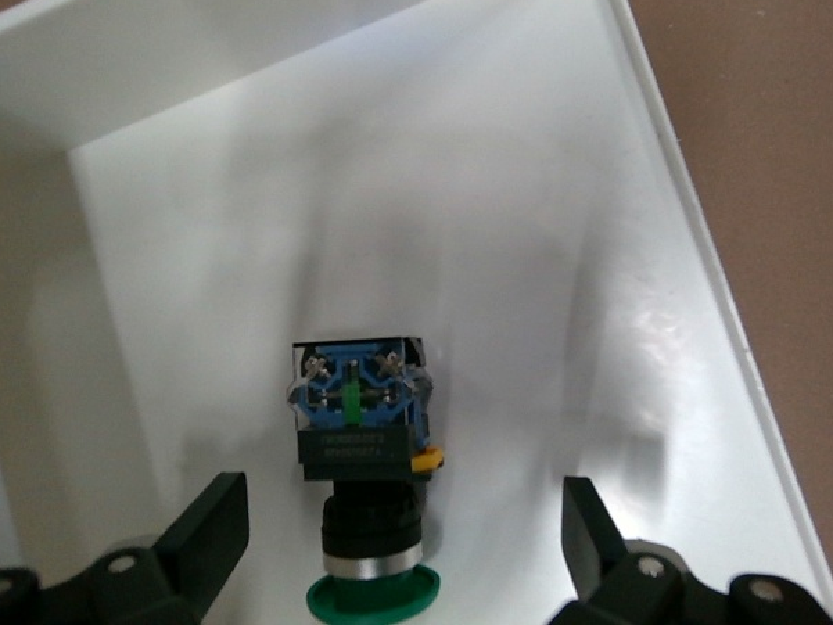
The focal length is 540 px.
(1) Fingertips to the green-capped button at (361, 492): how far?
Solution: 0.7 inches
